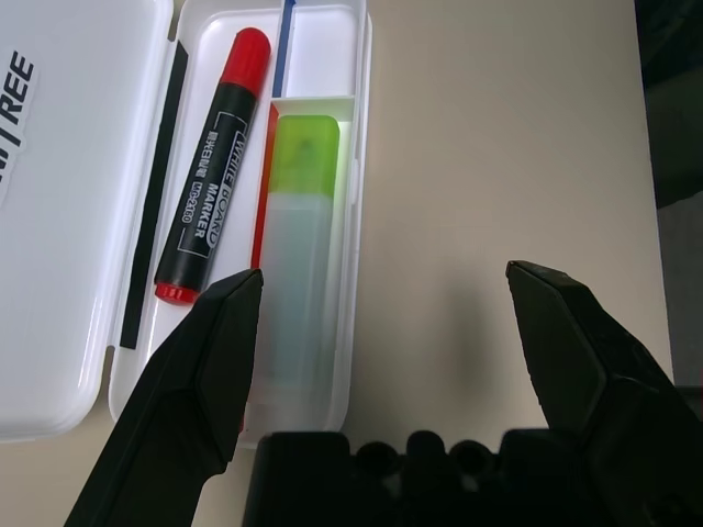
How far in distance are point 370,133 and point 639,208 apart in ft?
0.36

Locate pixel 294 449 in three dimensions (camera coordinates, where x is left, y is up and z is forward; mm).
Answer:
(9, -27, 64)

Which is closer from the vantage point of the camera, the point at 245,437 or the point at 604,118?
the point at 245,437

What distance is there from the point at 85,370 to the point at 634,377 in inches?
6.56

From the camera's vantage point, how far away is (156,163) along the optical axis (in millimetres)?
182

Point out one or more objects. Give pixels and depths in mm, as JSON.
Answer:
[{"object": "lime-green cap", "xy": [304, 156], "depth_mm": 172}, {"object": "thin red-and-blue pencil", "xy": [283, 49], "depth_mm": 198}, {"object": "red cap", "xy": [246, 60], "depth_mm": 187}]

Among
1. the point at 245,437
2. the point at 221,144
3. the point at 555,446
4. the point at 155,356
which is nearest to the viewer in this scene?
the point at 555,446

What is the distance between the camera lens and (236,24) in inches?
8.02

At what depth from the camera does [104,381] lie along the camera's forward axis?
162 millimetres

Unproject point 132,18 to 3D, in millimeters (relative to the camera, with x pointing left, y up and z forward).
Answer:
(93, 105, 182)

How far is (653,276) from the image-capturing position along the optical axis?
160 mm

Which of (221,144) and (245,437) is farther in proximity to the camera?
(221,144)

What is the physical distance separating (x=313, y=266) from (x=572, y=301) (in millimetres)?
96

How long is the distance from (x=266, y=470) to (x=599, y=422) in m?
0.06

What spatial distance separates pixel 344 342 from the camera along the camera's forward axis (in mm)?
162

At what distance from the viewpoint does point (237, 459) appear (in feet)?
0.51

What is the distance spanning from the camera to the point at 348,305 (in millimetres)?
166

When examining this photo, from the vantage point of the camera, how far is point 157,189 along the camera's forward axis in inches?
7.09
